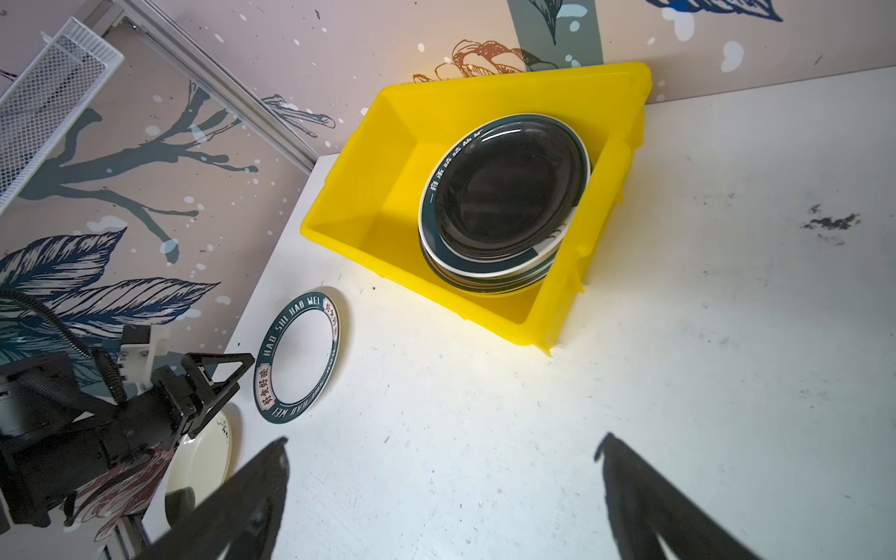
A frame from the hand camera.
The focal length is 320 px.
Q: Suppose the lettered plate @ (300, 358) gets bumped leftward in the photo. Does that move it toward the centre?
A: no
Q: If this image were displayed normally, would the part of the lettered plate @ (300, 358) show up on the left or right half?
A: left
